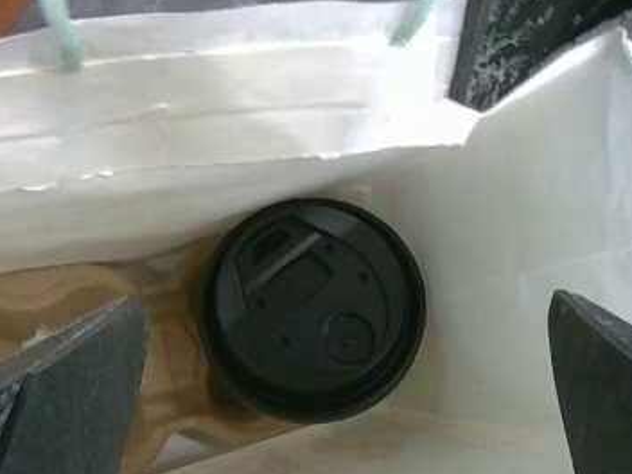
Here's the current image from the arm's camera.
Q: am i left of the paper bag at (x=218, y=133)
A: No.
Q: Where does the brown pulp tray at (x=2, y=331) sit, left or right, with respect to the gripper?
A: Left.
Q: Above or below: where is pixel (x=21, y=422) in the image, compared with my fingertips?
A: Below.
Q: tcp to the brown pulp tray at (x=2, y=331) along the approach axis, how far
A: 9.9 cm.
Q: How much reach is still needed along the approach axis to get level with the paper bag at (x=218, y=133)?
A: 5.0 cm.
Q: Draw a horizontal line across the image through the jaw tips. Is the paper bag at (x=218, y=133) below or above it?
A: Above.
